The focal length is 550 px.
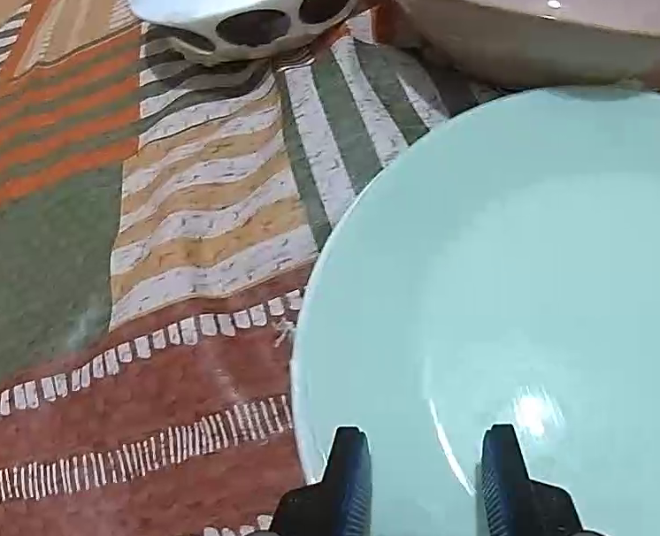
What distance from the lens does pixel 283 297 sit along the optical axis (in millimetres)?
187

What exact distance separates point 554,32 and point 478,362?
0.350 feet

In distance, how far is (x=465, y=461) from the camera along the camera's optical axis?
13.1cm

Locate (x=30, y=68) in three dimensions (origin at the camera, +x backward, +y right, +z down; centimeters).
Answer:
(-30.6, -20.4, -13.2)

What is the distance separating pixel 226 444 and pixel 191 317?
0.152 ft

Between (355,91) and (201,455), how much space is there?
0.146m

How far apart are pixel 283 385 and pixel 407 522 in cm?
6.5

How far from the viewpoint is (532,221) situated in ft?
0.524

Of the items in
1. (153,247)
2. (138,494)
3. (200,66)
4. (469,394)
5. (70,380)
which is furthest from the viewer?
(200,66)

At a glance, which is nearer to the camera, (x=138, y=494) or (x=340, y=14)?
(x=138, y=494)

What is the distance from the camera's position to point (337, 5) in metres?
0.235

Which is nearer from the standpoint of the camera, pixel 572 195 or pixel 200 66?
pixel 572 195

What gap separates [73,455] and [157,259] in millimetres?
79

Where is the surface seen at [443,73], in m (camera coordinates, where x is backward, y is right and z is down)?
(-0.212, 0.044, -0.081)

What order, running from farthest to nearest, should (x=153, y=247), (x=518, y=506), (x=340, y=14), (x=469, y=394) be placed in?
(x=340, y=14), (x=153, y=247), (x=469, y=394), (x=518, y=506)

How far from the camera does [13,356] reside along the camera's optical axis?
0.195 meters

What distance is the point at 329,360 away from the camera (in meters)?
0.143

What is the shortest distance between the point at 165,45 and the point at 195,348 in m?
0.195

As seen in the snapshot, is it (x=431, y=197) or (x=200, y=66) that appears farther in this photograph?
(x=200, y=66)

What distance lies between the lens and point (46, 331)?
0.198 m

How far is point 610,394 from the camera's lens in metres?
0.134

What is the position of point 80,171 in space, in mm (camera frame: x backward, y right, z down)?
(-247, -125, -48)

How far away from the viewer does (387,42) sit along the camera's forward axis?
0.760ft
